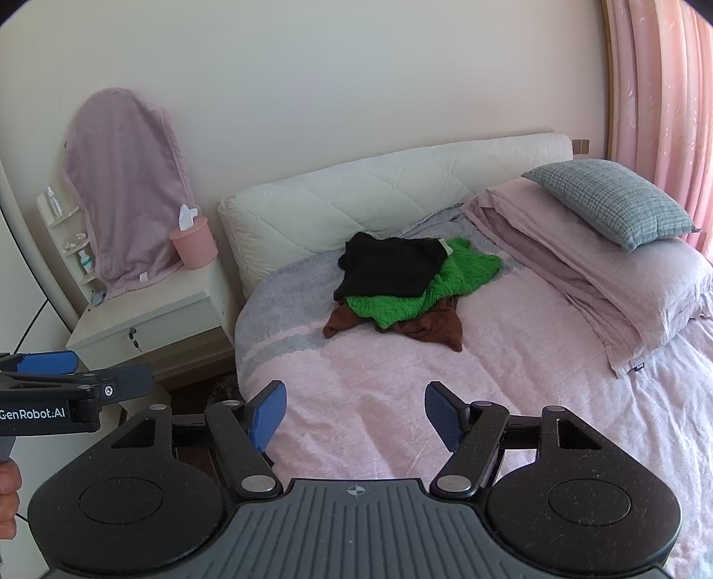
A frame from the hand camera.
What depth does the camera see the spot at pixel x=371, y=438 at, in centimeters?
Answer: It's 53.2 cm away.
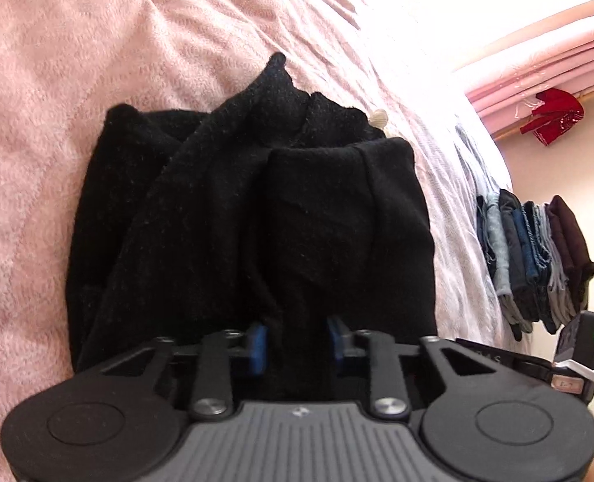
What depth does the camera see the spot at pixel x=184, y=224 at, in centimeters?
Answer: It's 13.0 cm away.
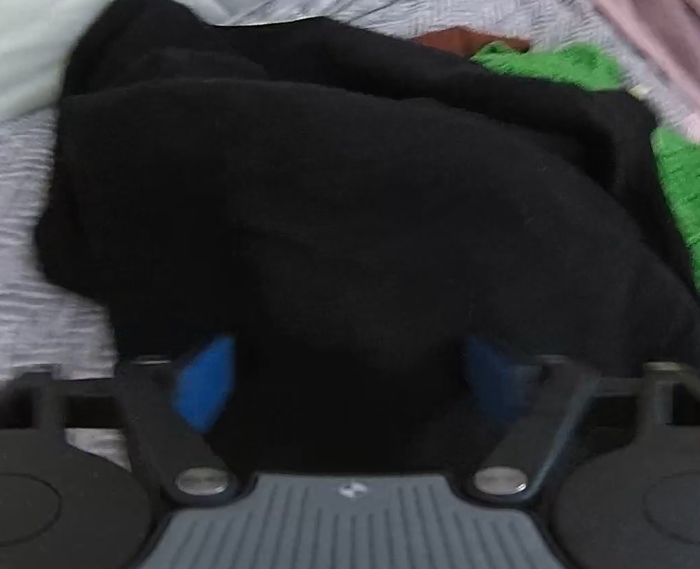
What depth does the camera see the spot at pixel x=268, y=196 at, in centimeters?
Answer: It's 15.8 cm away.
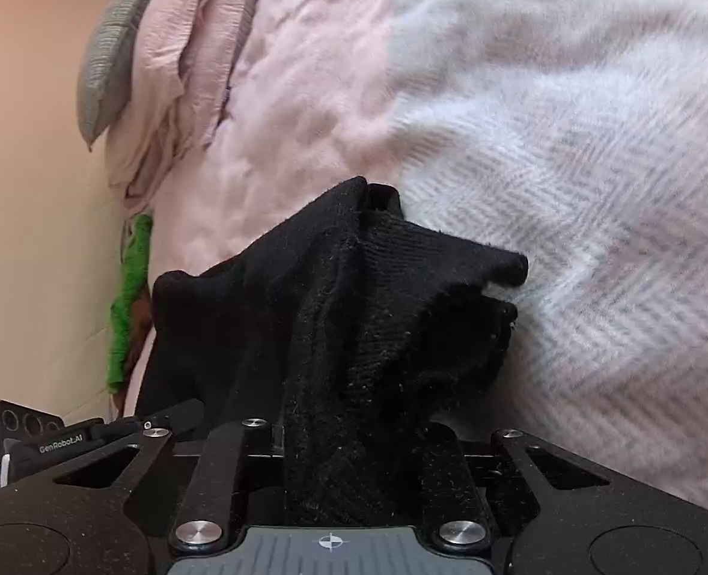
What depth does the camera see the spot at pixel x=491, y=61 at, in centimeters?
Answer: It's 19.1 cm away.
